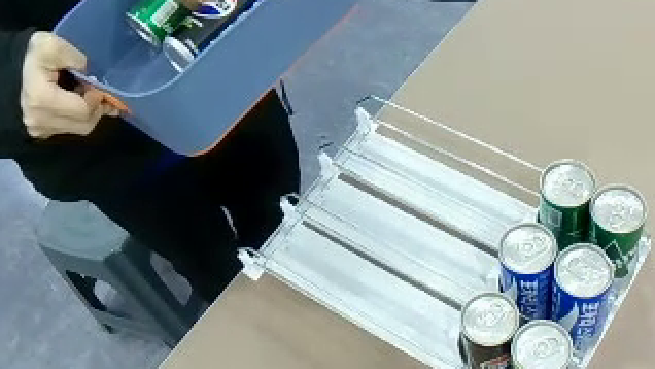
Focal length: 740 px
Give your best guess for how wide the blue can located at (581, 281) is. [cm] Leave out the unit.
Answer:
5.0
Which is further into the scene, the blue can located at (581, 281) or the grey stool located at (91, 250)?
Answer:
grey stool
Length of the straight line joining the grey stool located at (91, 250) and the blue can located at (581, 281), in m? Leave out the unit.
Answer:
1.166
